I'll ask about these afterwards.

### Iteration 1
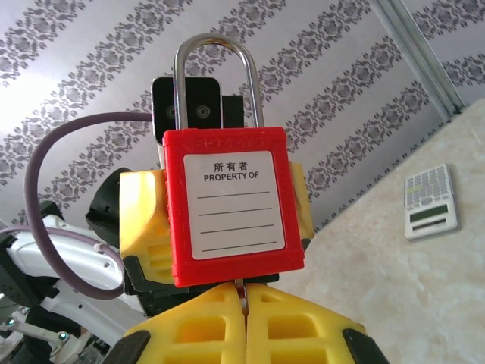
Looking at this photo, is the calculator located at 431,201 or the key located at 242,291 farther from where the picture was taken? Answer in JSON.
{"answer": "calculator"}
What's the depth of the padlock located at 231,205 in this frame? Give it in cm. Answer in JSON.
{"answer_cm": 8.6}

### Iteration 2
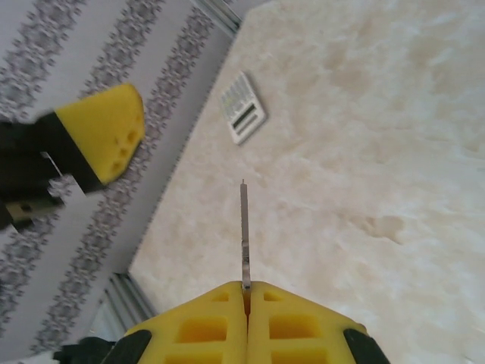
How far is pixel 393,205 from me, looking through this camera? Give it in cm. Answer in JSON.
{"answer_cm": 31.2}
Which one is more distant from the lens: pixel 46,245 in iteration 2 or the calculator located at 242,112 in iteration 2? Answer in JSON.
{"answer": "pixel 46,245 in iteration 2"}

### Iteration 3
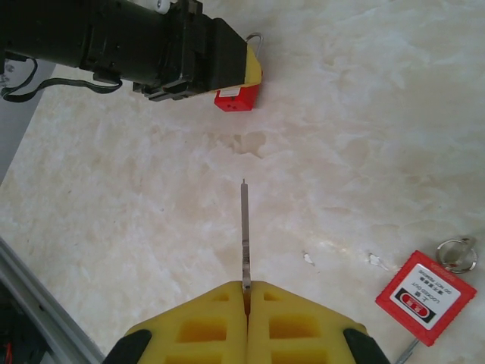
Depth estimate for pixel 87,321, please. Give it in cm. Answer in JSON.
{"answer_cm": 35.9}
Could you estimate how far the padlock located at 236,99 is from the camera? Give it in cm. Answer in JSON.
{"answer_cm": 29.1}

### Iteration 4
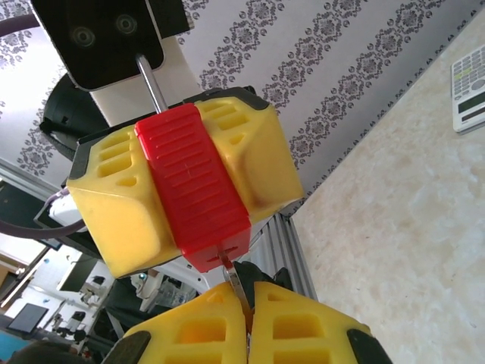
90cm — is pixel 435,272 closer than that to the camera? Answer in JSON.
{"answer": true}
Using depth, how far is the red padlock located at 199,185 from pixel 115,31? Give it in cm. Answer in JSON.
{"answer_cm": 9.2}
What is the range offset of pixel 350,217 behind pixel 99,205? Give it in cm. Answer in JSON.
{"answer_cm": 47.7}
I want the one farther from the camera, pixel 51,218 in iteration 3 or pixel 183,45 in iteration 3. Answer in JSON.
{"answer": "pixel 51,218 in iteration 3"}
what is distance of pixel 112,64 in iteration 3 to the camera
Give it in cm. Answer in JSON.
{"answer_cm": 21.1}
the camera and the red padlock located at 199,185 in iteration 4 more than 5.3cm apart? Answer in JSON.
{"answer": true}
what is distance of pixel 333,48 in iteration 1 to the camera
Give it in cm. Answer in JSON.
{"answer_cm": 69.1}
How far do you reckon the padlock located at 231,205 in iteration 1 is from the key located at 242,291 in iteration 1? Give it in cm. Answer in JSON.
{"answer_cm": 2.4}
